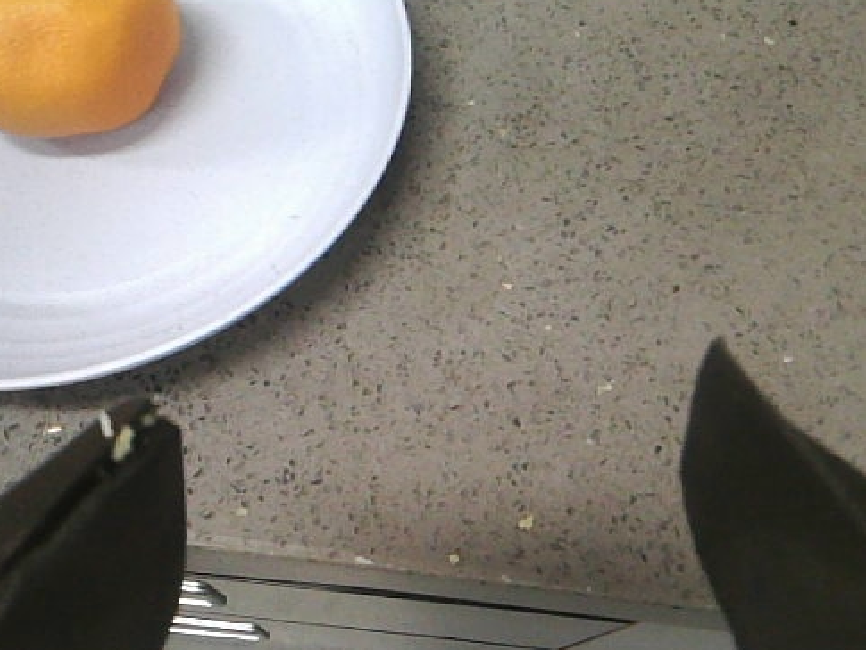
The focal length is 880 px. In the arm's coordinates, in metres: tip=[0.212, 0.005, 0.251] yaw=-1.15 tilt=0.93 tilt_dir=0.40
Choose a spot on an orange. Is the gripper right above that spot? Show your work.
Orange: pixel (52, 11)
Where the gripper would land: (421, 617)
Gap right in the picture ≈ -0.105 m
Gap up in the picture ≈ 0.152 m
Picture right, in the arm's axes = (cos(yaw), sin(yaw)) = (cos(-1.15), sin(-1.15)) = (0.408, -0.913)
Picture up, in the arm's axes = (-sin(yaw), cos(yaw)) = (0.913, 0.408)
Move = gap right × picture right + gap up × picture up = -0.105 × (0.408, -0.913) + 0.152 × (0.913, 0.408) = (0.096, 0.158) m
Goal = tip + move = (0.212, 0.005) + (0.096, 0.158) = (0.308, 0.163) m
Distance to move = √(0.096² + 0.158²) = 0.185 m
Lined up (within 0.02 m)? 0.185 ≥ 0.02, so no
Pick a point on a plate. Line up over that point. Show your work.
Plate: pixel (13, 261)
Where the gripper would land: (421, 617)
Gap right in the picture ≈ -0.129 m
Gap up in the picture ≈ 0.104 m
Picture right, in the arm's axes = (cos(yaw), sin(yaw)) = (cos(-1.15), sin(-1.15)) = (0.408, -0.913)
Picture up, in the arm's axes = (-sin(yaw), cos(yaw)) = (0.913, 0.408)
Move = gap right × picture right + gap up × picture up = -0.129 × (0.408, -0.913) + 0.104 × (0.913, 0.408) = (0.042, 0.160) m
Goal = tip + move = (0.212, 0.005) + (0.042, 0.160) = (0.254, 0.165) m
Distance to move = √(0.042² + 0.160²) = 0.165 m
Lined up already (within 0.02 m)? 0.165 ≥ 0.02, so no
